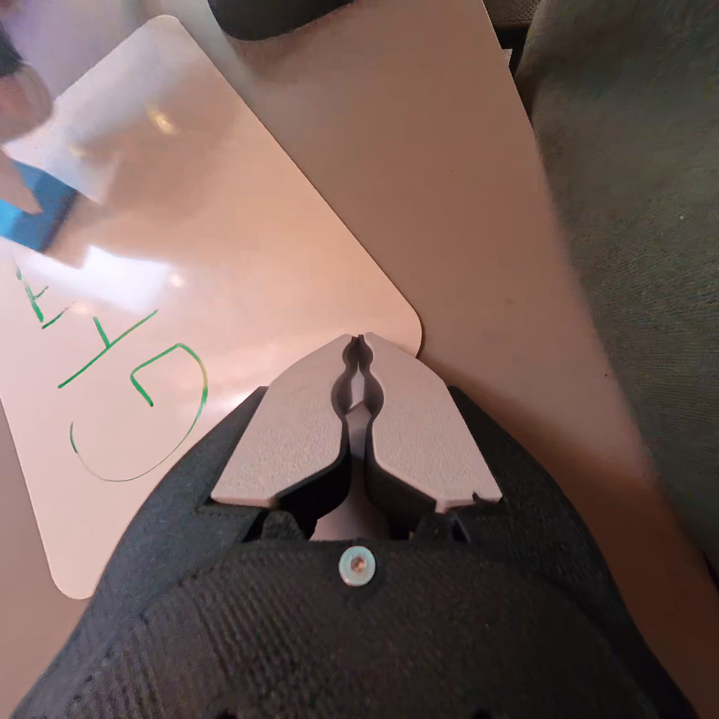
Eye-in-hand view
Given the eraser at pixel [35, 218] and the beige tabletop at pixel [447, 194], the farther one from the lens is the eraser.
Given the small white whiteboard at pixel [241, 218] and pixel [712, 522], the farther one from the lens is the small white whiteboard at pixel [241, 218].
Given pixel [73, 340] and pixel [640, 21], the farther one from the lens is pixel [73, 340].
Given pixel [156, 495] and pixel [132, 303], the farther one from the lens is pixel [132, 303].
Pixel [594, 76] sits 12 centimeters from the camera.
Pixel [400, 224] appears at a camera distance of 16 centimeters.
